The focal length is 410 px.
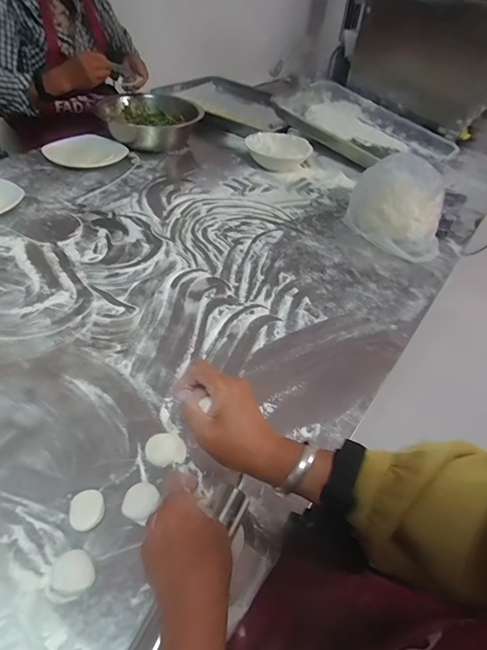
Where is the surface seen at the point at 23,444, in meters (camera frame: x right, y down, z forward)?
(-0.246, 0.134, 0.456)

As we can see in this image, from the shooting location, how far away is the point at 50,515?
15.92 inches

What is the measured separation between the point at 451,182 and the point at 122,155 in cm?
90.3

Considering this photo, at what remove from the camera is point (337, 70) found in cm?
178.5

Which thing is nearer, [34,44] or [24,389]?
[24,389]

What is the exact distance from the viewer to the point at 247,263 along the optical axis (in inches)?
29.95

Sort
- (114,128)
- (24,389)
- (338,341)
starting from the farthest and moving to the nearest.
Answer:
(114,128) → (338,341) → (24,389)

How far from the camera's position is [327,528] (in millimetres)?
362

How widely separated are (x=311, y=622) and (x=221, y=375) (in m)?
0.276

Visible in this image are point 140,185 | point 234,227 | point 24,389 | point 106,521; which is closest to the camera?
point 106,521

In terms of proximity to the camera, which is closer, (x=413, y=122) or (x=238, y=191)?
(x=238, y=191)

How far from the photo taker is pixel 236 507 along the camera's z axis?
1.302 feet

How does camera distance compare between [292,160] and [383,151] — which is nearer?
[292,160]

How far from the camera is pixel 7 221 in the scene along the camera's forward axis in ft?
2.598

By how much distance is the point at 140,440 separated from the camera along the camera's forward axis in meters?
0.473

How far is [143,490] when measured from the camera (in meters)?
0.423

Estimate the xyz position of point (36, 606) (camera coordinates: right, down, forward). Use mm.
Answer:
(-179, 243, 352)

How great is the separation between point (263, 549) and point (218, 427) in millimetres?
146

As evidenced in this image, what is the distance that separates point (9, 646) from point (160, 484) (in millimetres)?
173

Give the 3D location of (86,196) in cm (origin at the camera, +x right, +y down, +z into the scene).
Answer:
(-34.4, -28.1, 89.1)

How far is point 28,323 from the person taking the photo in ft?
1.954

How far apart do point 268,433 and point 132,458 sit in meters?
0.179

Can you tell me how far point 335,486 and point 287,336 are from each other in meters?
0.305
